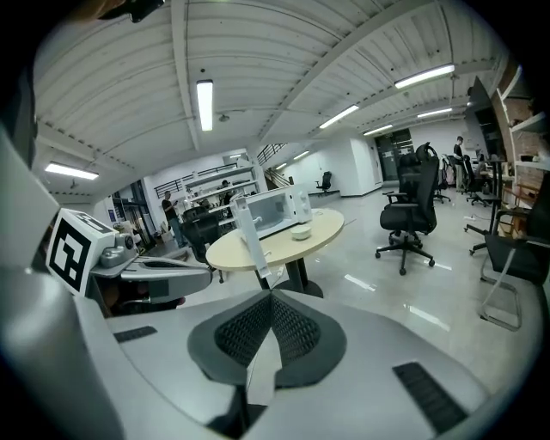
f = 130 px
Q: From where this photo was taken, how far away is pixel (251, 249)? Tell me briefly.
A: 1.2 ft.
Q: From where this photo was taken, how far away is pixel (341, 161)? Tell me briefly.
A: 15.4 ft.
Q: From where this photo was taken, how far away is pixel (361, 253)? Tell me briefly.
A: 4.9 ft.
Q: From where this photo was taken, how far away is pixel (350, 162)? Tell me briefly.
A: 14.5 ft.
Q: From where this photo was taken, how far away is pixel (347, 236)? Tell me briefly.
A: 6.7 ft.
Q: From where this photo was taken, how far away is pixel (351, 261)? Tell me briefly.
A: 4.7 ft.
